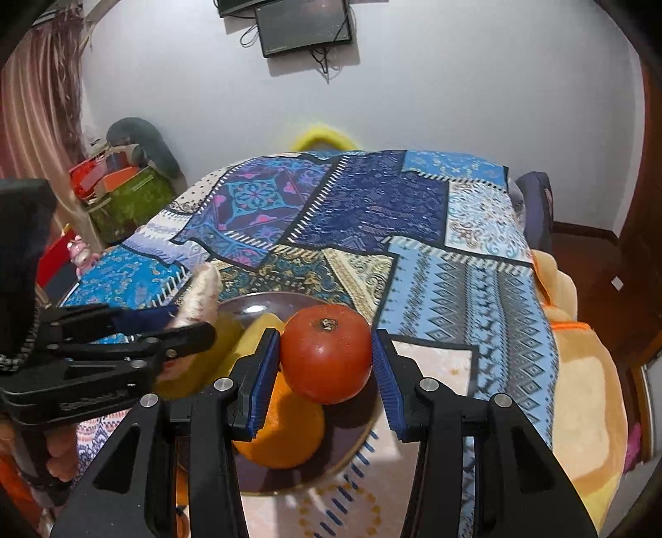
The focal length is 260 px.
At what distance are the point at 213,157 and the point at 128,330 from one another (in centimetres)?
138.0

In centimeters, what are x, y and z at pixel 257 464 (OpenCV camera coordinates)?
(-4.5, 13.1, 13.6)

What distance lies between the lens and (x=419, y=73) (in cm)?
78.4

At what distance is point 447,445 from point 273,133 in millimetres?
1322

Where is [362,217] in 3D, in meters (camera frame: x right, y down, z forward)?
(0.052, -0.076, 0.332)

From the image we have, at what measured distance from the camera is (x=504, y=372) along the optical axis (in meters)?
0.156

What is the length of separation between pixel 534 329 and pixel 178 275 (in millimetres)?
408

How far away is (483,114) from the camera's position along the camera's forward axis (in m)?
0.827

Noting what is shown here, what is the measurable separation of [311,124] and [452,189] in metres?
0.951

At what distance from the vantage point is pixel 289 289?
28.1 cm

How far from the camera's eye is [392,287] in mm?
259

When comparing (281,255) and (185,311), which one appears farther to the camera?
(281,255)

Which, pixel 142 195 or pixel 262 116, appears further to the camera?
pixel 142 195

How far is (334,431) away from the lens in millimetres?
152

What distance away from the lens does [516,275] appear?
0.785 feet

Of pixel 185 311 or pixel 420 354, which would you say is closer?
pixel 185 311

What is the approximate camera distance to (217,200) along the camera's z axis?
387 millimetres

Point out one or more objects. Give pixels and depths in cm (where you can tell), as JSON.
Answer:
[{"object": "red tomato", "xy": [327, 357], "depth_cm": 10.2}, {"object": "yellow blanket", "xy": [588, 397]}, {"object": "orange", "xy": [281, 435], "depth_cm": 11.8}, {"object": "pomelo wedge", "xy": [202, 296], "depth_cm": 16.2}]
